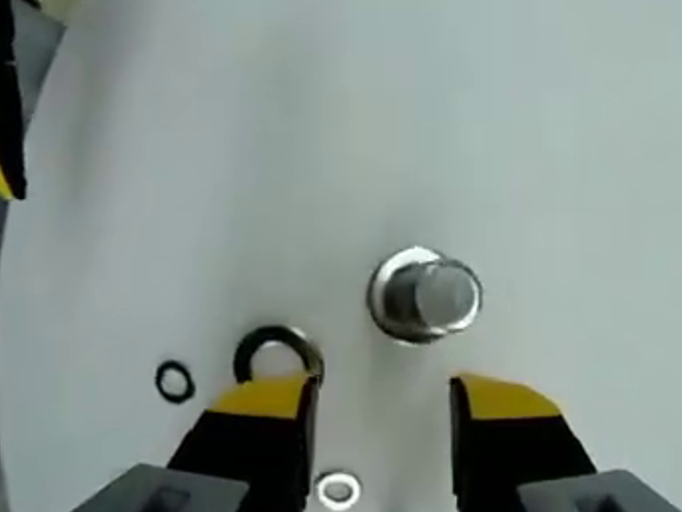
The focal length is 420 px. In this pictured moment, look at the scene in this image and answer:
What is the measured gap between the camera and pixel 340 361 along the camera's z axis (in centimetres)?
16.4

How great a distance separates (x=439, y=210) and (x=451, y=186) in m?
0.011

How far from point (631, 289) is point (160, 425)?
21.6cm

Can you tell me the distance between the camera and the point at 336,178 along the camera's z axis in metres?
0.170

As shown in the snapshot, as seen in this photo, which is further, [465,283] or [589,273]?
[589,273]

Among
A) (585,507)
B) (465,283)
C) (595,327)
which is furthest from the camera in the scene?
(595,327)

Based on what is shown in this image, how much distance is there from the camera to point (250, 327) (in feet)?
0.546

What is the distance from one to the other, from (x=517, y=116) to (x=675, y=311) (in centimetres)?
12.4

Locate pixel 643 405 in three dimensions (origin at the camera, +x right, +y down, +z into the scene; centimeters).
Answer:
(13.9, 7.7, 15.4)

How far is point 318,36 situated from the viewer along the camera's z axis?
0.581 feet

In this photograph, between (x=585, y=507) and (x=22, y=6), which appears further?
(x=22, y=6)

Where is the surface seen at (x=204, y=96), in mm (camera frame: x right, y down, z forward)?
(-63, -71, 177)

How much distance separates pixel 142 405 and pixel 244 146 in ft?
0.403

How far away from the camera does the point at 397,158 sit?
0.170 meters

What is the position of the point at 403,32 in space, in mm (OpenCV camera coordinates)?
(29, -103, 176)

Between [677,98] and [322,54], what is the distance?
19.5 cm

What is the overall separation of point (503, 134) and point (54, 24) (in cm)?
26.0

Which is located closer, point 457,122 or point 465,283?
point 465,283

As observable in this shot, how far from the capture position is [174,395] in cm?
16.4

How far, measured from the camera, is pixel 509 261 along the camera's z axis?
0.164 m

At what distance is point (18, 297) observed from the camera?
0.566 ft

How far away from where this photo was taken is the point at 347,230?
16.8 cm

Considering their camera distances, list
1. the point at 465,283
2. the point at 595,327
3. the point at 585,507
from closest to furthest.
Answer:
the point at 585,507 → the point at 465,283 → the point at 595,327
